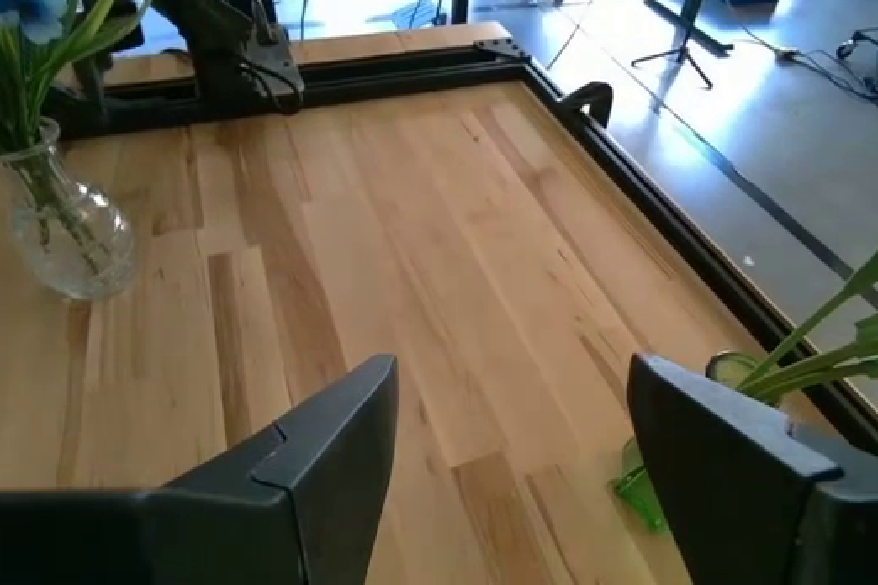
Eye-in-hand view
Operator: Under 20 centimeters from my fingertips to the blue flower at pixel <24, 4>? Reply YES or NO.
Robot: NO.
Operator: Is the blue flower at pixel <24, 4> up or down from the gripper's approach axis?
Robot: Up.
